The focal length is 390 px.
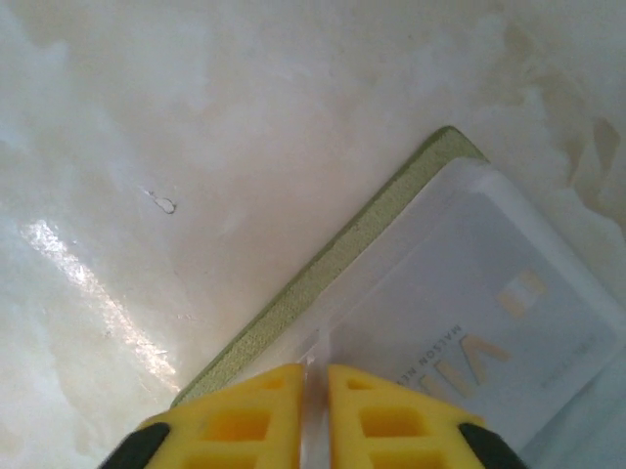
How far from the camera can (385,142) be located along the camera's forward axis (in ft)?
0.33

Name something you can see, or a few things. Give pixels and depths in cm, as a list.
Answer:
- card holder (460, 283): 9.5 cm
- table (148, 117): 9.5 cm

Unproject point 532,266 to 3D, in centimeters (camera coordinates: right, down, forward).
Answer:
(5.5, 0.7, 9.6)

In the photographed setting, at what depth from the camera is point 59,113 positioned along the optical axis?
9.3 centimetres

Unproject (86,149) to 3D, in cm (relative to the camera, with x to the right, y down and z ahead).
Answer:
(-5.6, -2.2, 9.4)

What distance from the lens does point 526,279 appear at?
0.10 m

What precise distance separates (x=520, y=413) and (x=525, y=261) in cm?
3.9

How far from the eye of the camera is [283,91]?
0.10 metres

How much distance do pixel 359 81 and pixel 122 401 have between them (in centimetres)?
10.3

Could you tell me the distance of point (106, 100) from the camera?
0.308 feet

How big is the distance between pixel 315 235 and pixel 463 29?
0.07 meters

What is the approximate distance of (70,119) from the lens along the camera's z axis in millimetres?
94

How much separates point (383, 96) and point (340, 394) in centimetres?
7.3

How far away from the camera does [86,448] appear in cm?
9.9

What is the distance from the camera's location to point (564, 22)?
0.10 meters
